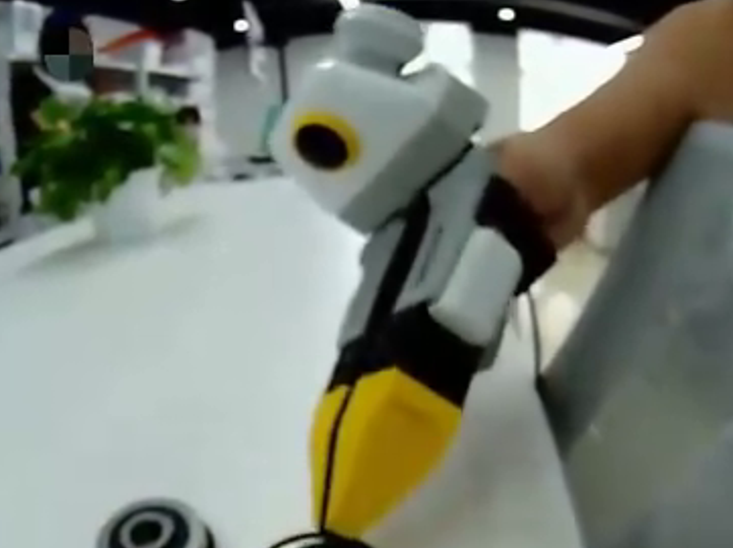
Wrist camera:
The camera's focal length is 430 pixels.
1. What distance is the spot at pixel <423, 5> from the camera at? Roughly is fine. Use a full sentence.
The z-distance from the camera to the spot at pixel <423, 5> is 4.4 m.
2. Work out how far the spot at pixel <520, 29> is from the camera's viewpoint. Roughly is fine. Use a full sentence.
Relative to the camera, the spot at pixel <520, 29> sits at a depth of 4.4 m.
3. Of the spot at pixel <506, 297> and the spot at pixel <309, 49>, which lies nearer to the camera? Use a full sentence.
The spot at pixel <506, 297> and the spot at pixel <309, 49> differ in depth, and the closer of them is the spot at pixel <506, 297>.
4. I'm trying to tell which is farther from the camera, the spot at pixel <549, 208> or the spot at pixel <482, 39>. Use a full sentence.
Seen from the camera, of the spot at pixel <549, 208> and the spot at pixel <482, 39> the further one is the spot at pixel <482, 39>.
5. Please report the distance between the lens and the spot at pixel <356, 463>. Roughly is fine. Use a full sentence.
The distance from the camera to the spot at pixel <356, 463> is 0.1 m.
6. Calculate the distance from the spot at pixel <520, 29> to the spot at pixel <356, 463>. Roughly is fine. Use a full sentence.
The estimated distance from the spot at pixel <356, 463> to the spot at pixel <520, 29> is 5.6 m.
